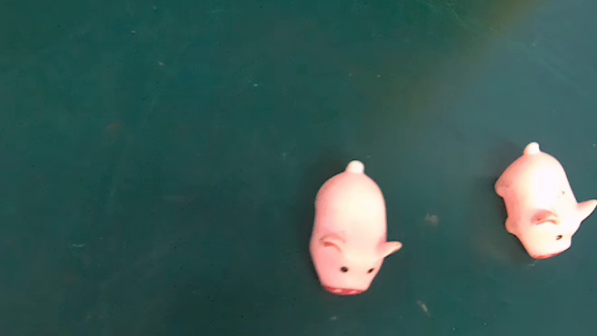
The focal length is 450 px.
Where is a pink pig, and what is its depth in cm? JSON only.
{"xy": [347, 241], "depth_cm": 17.7}
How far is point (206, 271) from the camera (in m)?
0.18
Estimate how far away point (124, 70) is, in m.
0.19
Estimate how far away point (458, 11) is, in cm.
24.9
